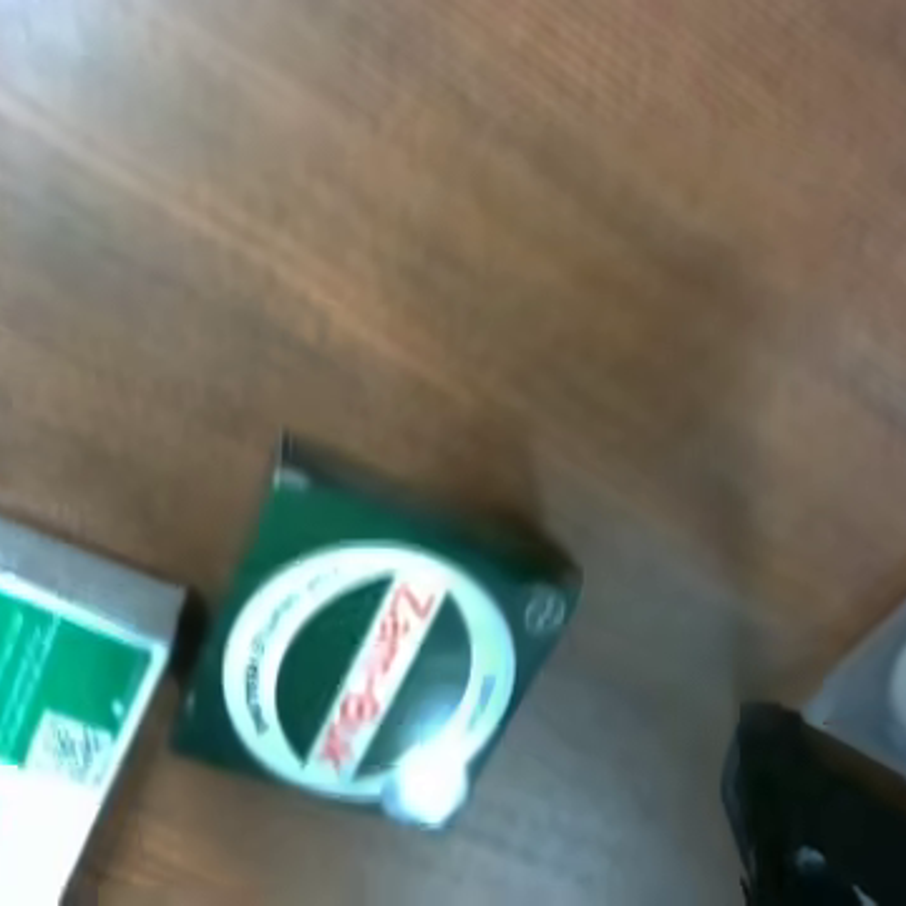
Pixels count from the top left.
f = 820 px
Is the white-and-green box seen at (18, 680) within 39 mm of the gripper's fingertips, taking the shortest straight path?
(A) No (B) Yes
(A)
Horizontally in the image, is the green square box seen at (373, 660) on the left or the right of the white-and-green box seen at (18, 680)?
(A) right (B) left
(A)
